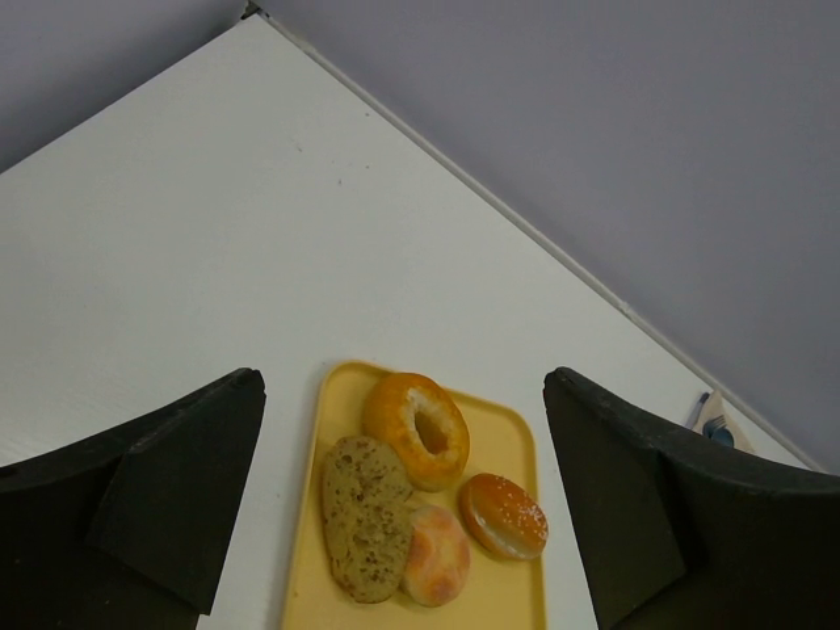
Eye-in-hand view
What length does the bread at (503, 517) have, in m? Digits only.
0.079
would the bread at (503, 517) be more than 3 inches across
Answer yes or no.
No
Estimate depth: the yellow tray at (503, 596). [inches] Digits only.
16.3
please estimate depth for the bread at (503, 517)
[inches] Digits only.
15.9
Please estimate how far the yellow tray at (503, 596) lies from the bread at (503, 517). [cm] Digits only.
6.8
